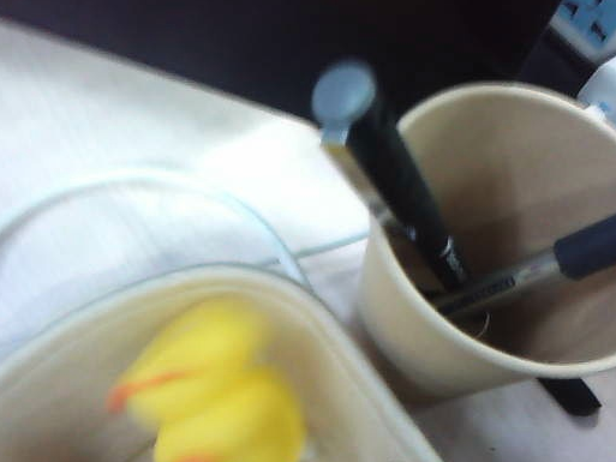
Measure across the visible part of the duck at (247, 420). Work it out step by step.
Real span ≈ 4.3 cm
Edges: (154, 459), (298, 399)
Span in pixels = √((298 − 154)² + (459 − 399)²) = 156 px
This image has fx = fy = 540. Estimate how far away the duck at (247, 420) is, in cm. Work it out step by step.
Distance from the camera = focal length × real span ÷ span in pixels = 540 × 4.3 ÷ 156 = 14.9 cm
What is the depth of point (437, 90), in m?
0.152
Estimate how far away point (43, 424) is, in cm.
14.8
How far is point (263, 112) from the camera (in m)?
0.241
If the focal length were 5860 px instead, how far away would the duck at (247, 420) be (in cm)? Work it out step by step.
Distance from the camera = focal length × real span ÷ span in pixels = 5860 × 4.3 ÷ 156 = 161.5 cm
